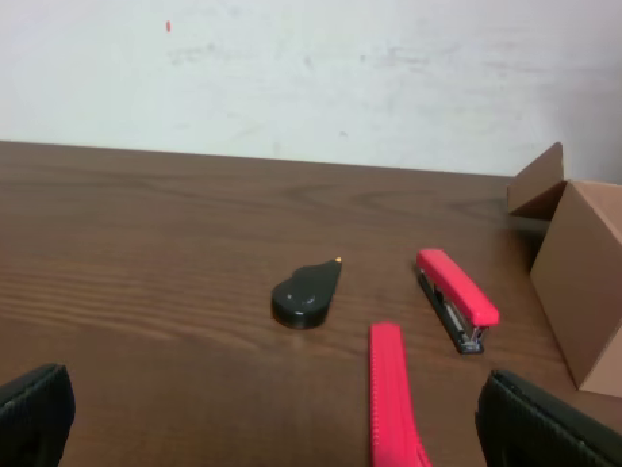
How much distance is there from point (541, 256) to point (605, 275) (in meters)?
0.102

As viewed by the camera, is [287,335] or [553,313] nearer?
[287,335]

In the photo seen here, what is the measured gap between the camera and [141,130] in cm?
59.3

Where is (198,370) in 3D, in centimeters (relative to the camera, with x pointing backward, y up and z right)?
(-29.7, -9.4, -7.9)

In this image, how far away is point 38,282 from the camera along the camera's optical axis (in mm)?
357

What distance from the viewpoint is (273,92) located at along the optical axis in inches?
22.09

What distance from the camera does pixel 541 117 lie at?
572 millimetres

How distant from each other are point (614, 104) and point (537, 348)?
1.243 ft

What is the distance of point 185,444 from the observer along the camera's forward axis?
9.86 inches

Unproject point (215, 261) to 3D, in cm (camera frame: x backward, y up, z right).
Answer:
(-40.4, -2.6, -9.0)

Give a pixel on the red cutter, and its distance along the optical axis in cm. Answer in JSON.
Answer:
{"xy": [392, 398], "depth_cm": 27.4}

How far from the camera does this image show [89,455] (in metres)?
0.238

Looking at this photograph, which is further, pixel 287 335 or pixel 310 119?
pixel 310 119

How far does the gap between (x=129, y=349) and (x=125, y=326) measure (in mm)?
24

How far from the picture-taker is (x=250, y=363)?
307mm

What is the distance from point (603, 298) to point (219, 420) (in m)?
0.256

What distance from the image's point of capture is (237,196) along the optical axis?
512 mm

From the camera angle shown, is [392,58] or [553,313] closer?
[553,313]
